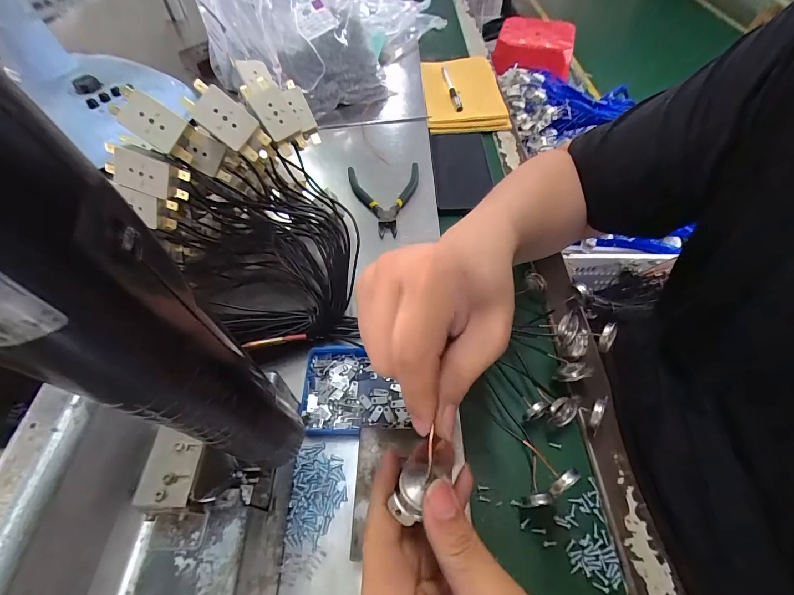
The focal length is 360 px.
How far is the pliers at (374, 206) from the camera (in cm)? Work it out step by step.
Edge pixels: (348, 167), (395, 238)
True size across the view ≈ 10.1 cm
Size in the image = sqrt((395 - 348)^2 + (238 - 167)^2) = 85 px
Distance = focal length * true size / size in the image = 360 * 10.1 / 85 = 42.8 cm
